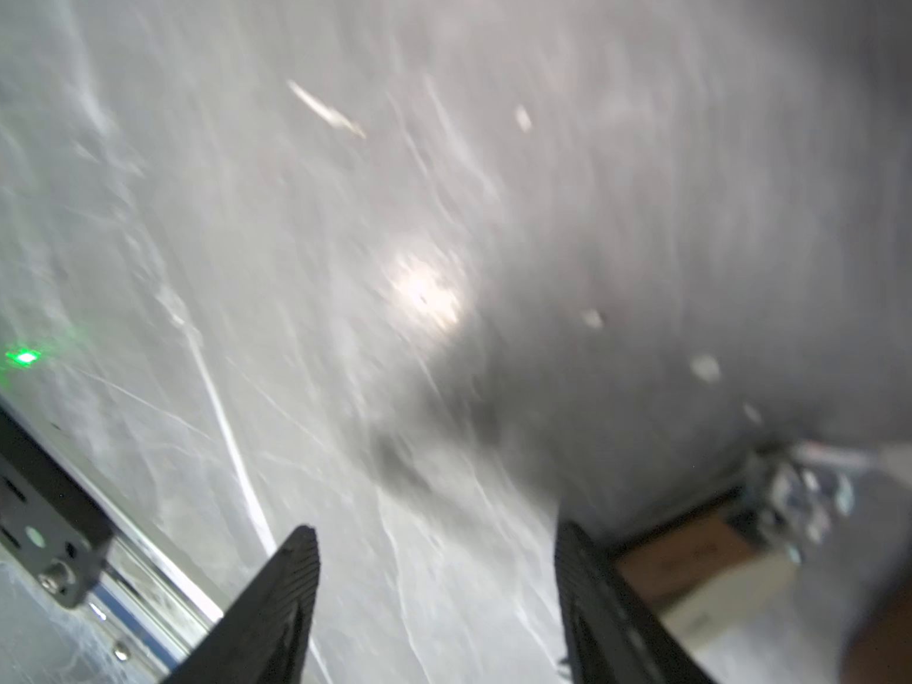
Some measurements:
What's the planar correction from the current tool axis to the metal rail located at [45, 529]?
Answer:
left: 15.9 centimetres; down: 6.0 centimetres
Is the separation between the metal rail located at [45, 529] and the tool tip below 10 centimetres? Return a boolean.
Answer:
false
